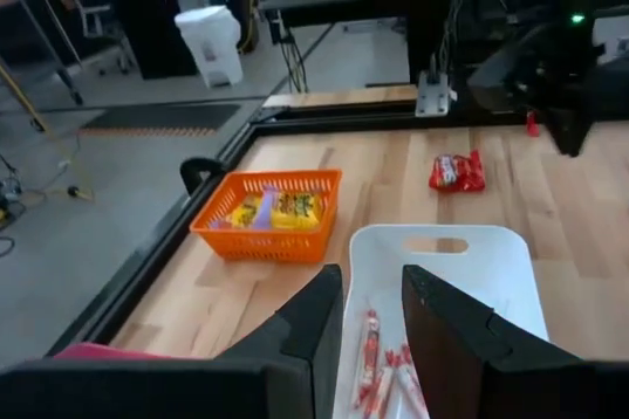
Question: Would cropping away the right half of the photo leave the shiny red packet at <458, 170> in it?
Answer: no

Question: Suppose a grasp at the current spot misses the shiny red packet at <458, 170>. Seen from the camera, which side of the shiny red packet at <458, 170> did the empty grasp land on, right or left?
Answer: left

